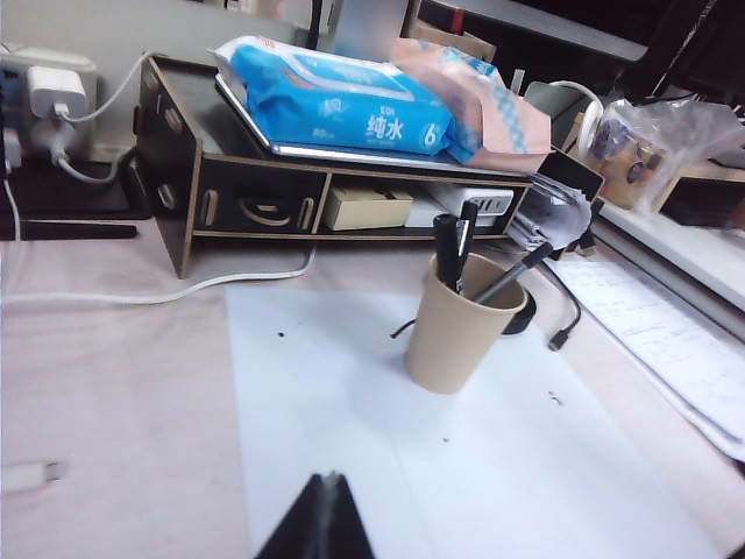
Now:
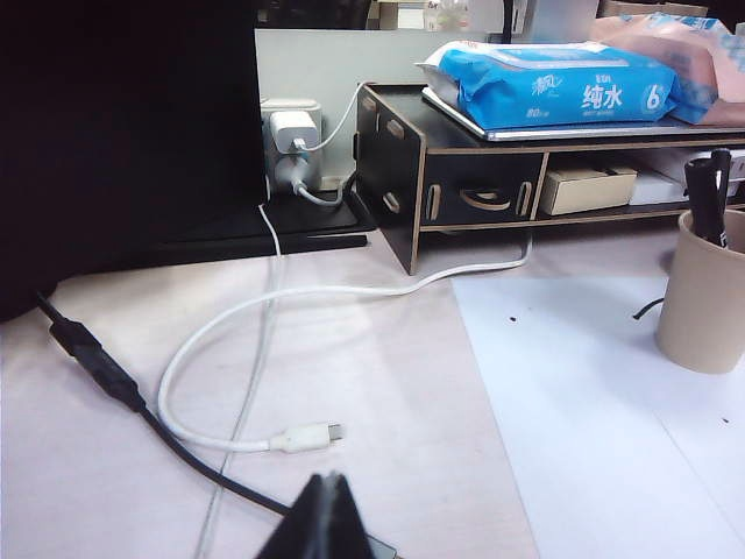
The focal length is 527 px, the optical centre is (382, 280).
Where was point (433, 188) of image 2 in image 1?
[209, 193]
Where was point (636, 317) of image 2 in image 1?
[393, 336]
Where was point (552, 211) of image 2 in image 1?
[333, 226]
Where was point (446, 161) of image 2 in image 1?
[224, 168]
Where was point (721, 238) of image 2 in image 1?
[457, 284]
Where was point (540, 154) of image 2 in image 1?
[323, 174]
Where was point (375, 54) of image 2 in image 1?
[168, 21]
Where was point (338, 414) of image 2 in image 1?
[60, 447]
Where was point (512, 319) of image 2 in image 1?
[280, 335]
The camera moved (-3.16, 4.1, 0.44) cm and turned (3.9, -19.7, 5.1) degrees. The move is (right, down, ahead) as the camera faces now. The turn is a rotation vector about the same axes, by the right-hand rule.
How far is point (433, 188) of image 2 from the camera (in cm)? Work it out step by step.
Same point in image 1: (209, 193)
Lens distortion: small
Corrected for the turn = (209, 193) rotated by (-3.9, 19.7, -5.1) degrees = (391, 240)
Shift in y = 240 - 188 = 52 px
Pixels from centre = 240 - 280 = -40 px
Depth = (focal length · move down - pixels from centre · move ahead) / shift = (527 · 4.1 - (-40) · 0.44) / 52 = (2160.7 - (-17.6)) / 52 = 2178.3 / 52 = 41.9 cm
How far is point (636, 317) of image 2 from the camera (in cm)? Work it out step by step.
Same point in image 1: (393, 336)
Lens distortion: small
Corrected for the turn = (393, 336) rotated by (-3.9, 19.7, -5.1) degrees = (591, 368)
Shift in y = 368 - 317 = 51 px
Pixels from centre = 368 - 280 = 88 px
Depth = (focal length · move down - pixels from centre · move ahead) / shift = (527 · 4.1 - 88 · 0.44) / 51 = (2160.7 - 38.72) / 51 = 2121.98 / 51 = 41.6 cm
